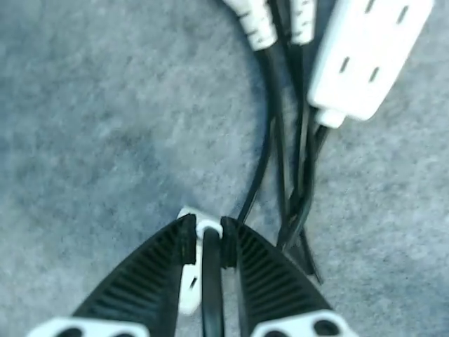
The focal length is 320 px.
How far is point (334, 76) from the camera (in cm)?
12.1
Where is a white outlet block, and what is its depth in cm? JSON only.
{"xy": [372, 57], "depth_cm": 11.8}
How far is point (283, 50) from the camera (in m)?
0.14
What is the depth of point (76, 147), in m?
0.16
